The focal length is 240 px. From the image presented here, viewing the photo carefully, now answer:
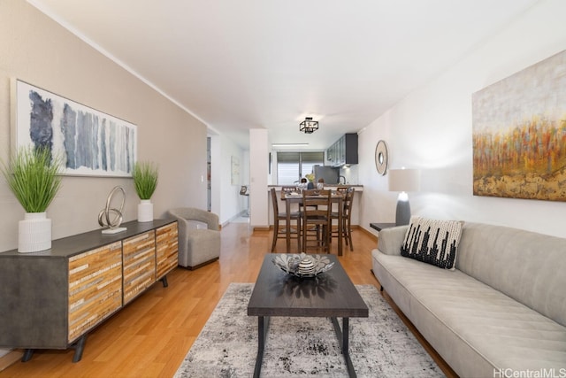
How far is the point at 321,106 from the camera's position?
3.85 metres

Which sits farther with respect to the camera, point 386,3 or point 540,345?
point 386,3

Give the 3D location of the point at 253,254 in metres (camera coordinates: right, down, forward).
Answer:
(-0.47, 1.04, 3.73)

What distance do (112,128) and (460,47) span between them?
3.41 meters

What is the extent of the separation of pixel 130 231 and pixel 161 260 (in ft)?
1.56

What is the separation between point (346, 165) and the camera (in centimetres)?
694

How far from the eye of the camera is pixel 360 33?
77.2 inches

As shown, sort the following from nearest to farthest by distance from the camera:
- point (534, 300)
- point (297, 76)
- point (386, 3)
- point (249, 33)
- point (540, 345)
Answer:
point (540, 345)
point (534, 300)
point (386, 3)
point (249, 33)
point (297, 76)

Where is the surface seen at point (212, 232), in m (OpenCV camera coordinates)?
(-0.98, 0.60, 3.27)

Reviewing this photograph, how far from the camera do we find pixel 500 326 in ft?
3.79

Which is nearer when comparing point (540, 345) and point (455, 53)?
point (540, 345)

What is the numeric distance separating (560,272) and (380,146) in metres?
3.44

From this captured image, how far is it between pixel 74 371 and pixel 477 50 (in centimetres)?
392

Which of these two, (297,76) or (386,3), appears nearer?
(386,3)

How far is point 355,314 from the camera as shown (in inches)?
50.1

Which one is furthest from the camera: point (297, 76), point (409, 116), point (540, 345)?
point (409, 116)

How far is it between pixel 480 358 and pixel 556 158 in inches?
53.2

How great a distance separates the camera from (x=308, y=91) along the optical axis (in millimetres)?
3211

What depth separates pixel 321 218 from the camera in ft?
12.6

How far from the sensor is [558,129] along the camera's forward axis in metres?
1.47

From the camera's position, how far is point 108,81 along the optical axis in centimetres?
231

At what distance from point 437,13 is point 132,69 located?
2.96m

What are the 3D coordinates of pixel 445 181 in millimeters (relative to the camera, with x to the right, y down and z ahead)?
(1801, -79, 2613)
